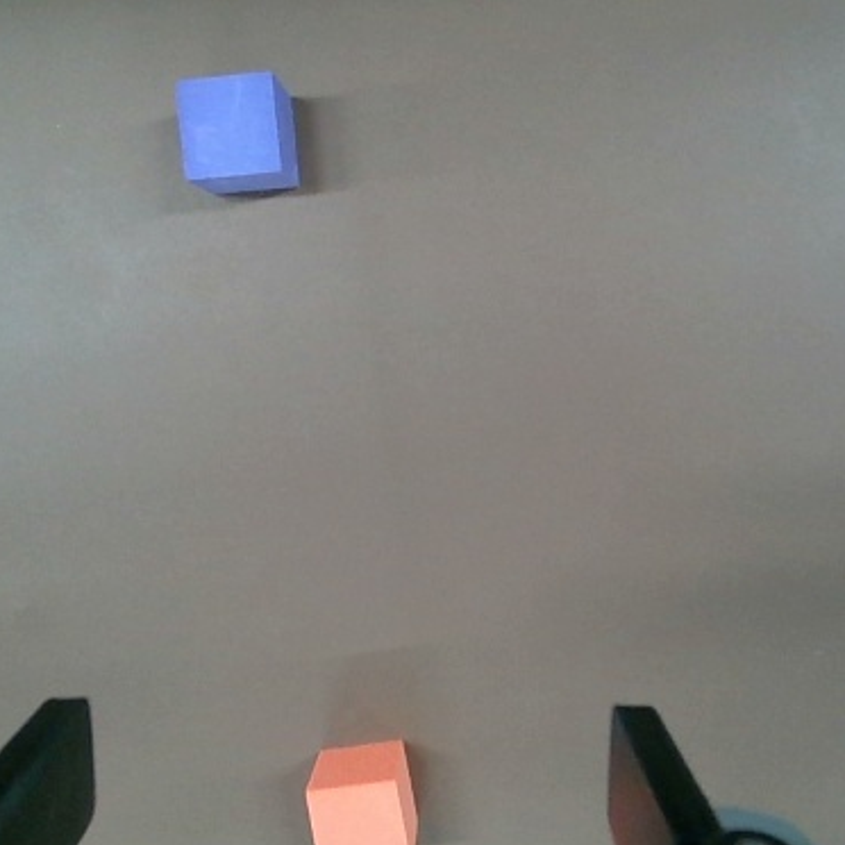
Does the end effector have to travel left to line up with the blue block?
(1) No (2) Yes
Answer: (2)
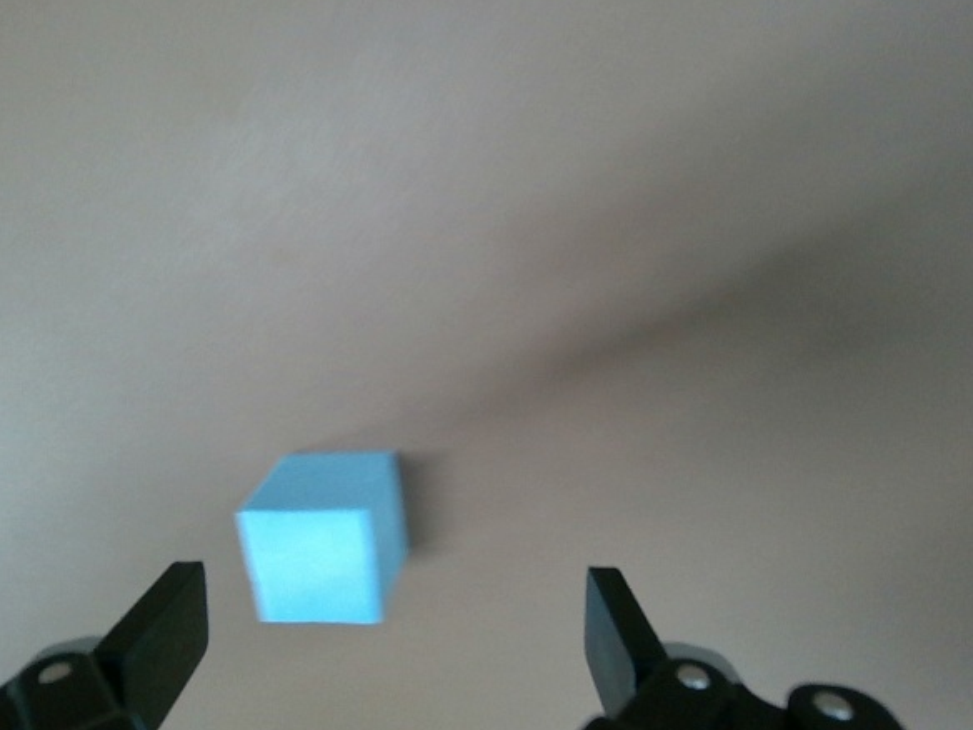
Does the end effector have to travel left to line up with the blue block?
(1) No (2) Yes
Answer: (2)
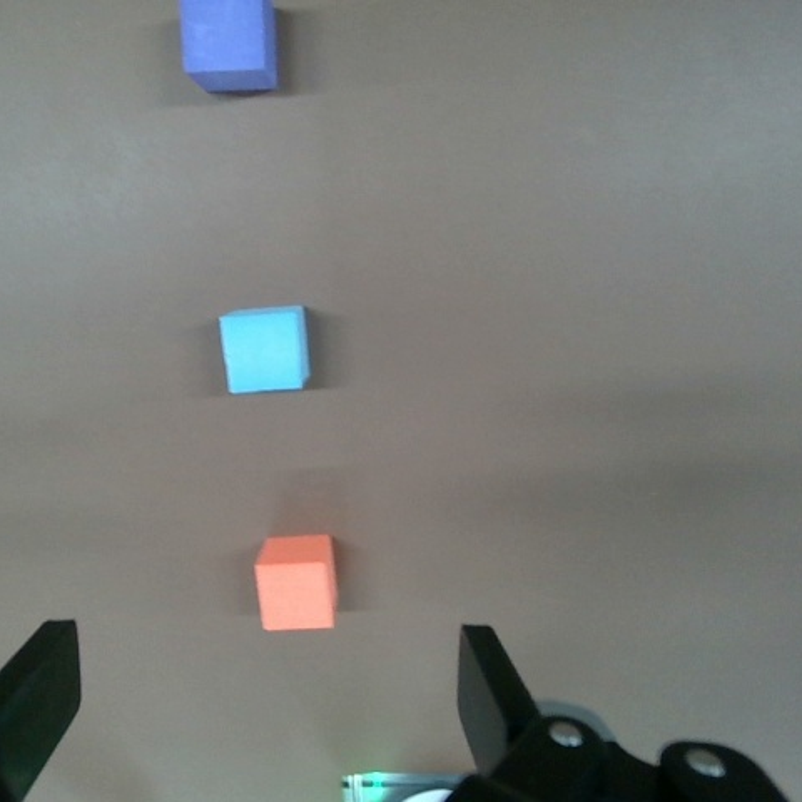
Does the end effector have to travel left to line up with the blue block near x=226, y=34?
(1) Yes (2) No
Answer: (1)
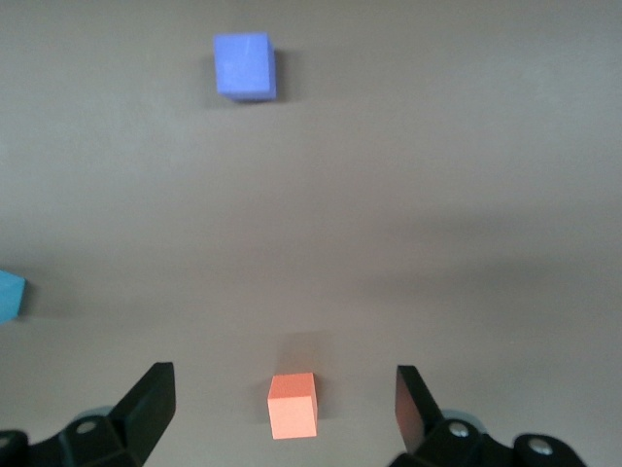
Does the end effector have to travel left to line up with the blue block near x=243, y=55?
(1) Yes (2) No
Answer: (1)
